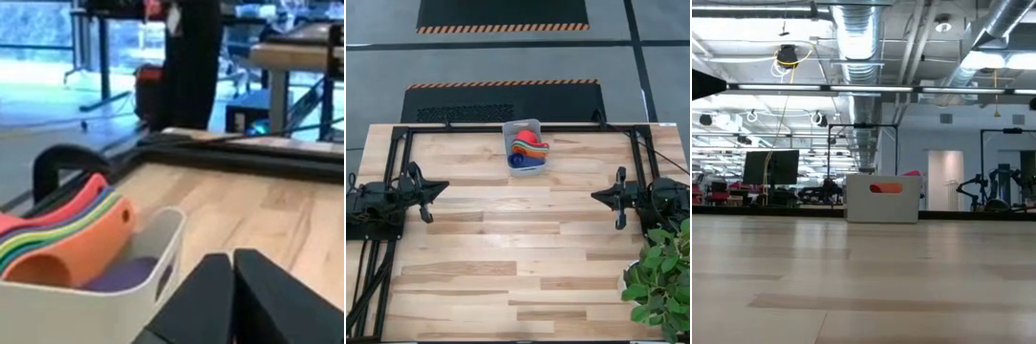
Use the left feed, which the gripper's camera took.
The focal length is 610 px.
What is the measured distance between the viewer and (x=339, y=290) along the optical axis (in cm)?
50.4

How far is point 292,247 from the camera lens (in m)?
0.584

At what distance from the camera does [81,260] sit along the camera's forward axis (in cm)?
42.3

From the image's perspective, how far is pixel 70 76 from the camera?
209.10 inches

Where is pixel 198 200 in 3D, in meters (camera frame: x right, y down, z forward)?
(0.030, 0.032, 0.700)

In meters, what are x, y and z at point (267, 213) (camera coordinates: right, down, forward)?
(0.104, 0.045, 0.662)

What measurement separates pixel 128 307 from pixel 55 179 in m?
0.431

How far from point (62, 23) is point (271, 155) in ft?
15.422

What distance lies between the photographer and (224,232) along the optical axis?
0.618m

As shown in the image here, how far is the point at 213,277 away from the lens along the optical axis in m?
0.093

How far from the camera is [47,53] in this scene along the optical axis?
210.40 inches

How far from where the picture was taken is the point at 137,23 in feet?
16.001

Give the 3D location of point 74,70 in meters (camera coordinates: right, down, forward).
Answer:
(-0.839, -0.871, 5.227)

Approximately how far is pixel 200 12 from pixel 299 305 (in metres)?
2.407

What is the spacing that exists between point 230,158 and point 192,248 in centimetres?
24.9

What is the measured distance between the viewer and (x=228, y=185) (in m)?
0.748

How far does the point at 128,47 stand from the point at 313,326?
5.013m
